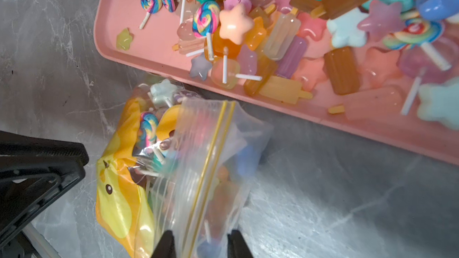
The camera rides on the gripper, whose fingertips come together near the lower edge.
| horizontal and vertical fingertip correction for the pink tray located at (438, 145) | right by 12.2 cm, then up by 1.9 cm |
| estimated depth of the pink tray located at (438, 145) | 12.0 cm |
